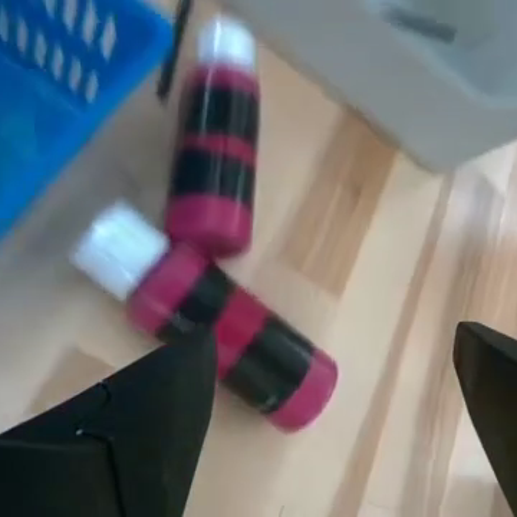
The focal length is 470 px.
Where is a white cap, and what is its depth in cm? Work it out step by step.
Position in the image: (121, 249)
Edge pixels: (93, 279), (143, 220)
Size in the image = √((143 - 93)² + (279 - 220)²) = 77 px
Actual size ≈ 2.5 cm
Depth = focal length · actual size / size in the image = 470 · 2.5 / 77 = 15.3 cm
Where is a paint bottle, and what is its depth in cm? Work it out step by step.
Position in the image: (181, 296)
Edge pixels: (88, 232), (327, 402)
Size in the image = √((327 - 88)² + (402 - 232)²) = 293 px
Actual size ≈ 9.9 cm
Depth = focal length · actual size / size in the image = 470 · 9.9 / 293 = 15.9 cm
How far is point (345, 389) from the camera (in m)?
0.209
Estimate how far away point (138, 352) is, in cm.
16.9
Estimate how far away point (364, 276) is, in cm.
23.2
